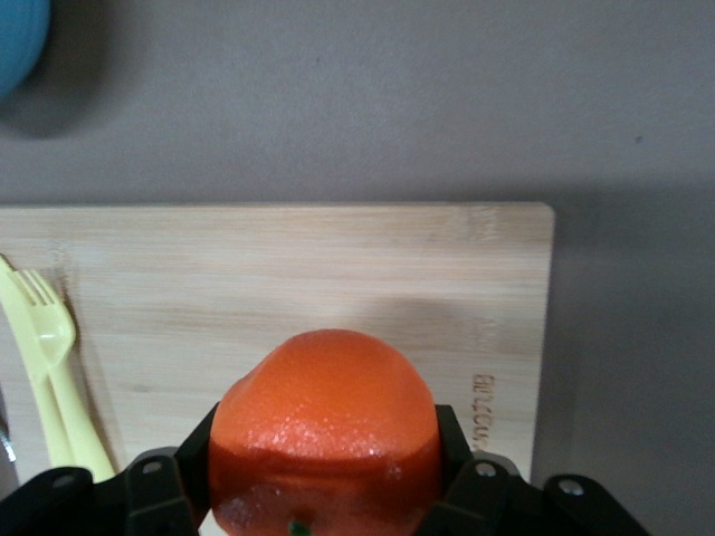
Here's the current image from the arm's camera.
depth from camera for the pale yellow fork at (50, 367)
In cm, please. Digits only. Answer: 25.2
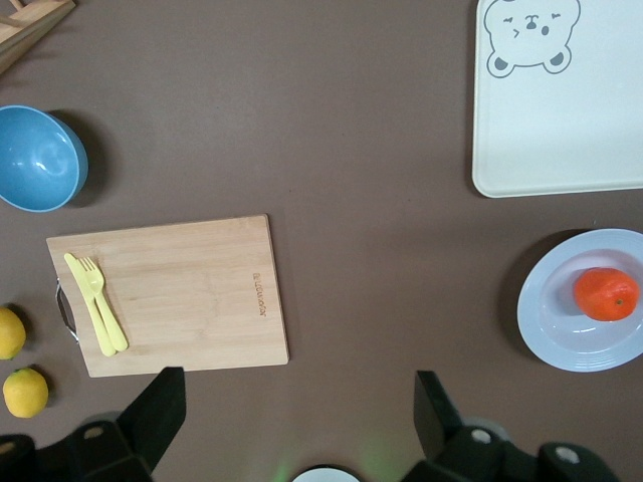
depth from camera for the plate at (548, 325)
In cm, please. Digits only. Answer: 57.2
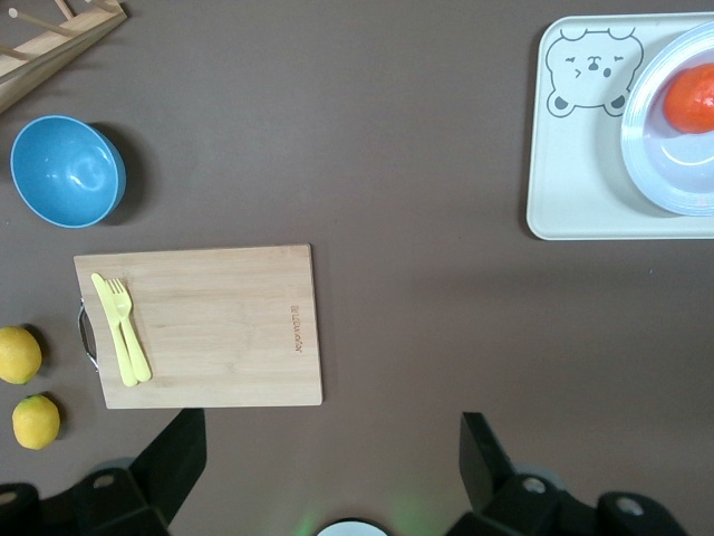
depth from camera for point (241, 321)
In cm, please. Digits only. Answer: 60.9
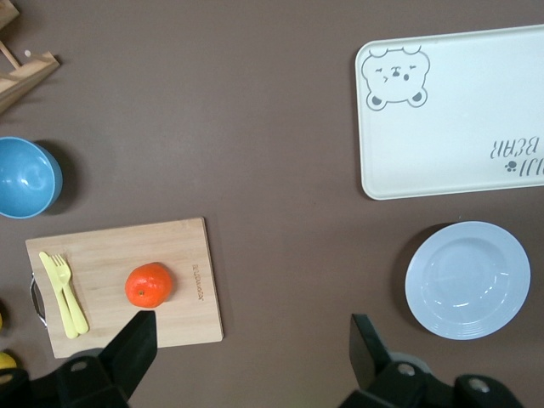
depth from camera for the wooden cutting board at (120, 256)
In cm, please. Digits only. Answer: 60.0
